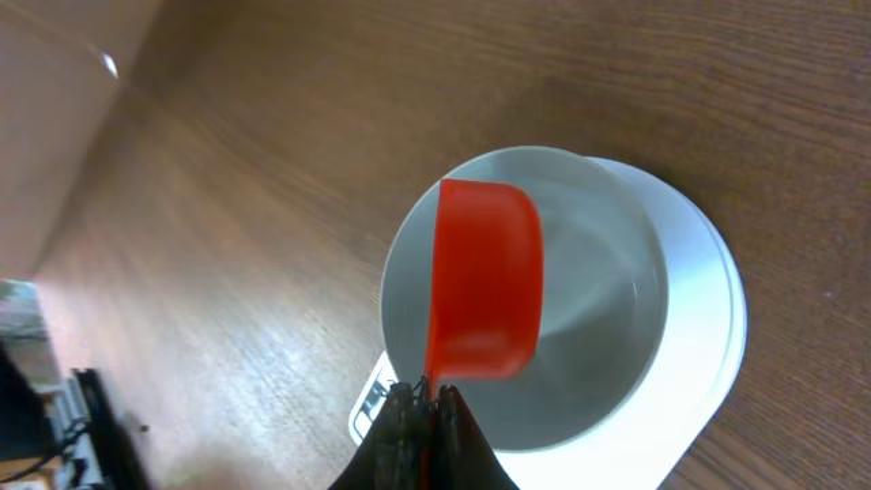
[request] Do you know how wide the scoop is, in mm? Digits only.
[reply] 26
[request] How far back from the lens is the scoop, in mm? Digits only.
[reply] 101
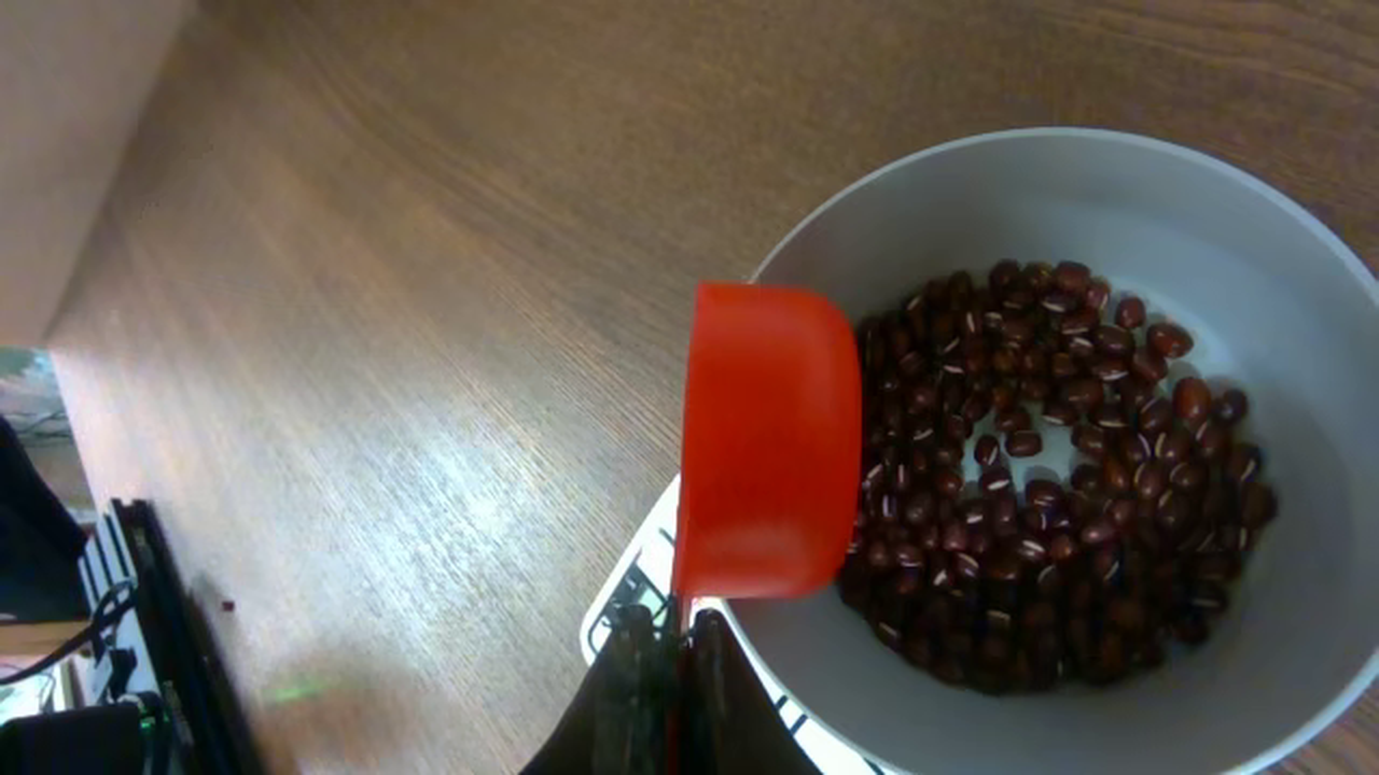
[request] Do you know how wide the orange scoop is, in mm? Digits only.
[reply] 27
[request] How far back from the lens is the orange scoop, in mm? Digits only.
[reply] 109
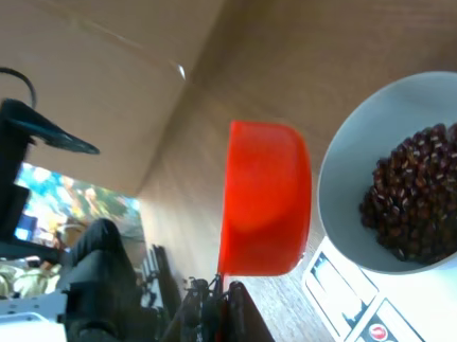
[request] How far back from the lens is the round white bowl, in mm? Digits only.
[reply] 212
